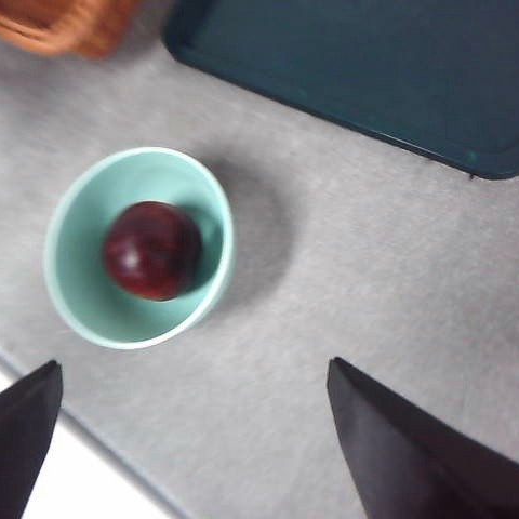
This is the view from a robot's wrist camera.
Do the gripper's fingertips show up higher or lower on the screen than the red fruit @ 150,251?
lower

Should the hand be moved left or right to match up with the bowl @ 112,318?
left

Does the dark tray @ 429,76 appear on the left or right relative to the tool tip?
right

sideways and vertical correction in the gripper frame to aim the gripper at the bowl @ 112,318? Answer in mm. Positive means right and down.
(-52, 75)

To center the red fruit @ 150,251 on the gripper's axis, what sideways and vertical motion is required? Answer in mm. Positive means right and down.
(-26, 24)

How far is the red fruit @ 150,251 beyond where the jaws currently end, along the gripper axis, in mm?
155

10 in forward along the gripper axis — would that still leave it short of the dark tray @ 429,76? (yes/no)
no

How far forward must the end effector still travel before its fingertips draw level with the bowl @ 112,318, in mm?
169

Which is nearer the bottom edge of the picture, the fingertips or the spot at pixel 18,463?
the spot at pixel 18,463

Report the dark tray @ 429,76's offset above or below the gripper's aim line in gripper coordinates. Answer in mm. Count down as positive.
-68

